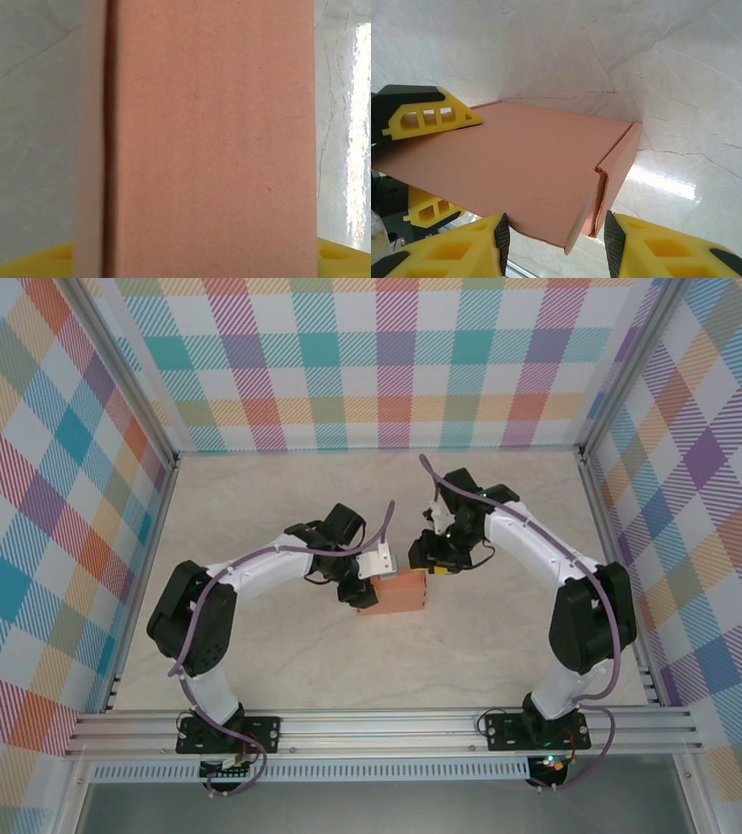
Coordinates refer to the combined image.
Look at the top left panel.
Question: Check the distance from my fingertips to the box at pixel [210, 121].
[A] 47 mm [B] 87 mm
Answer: [A]

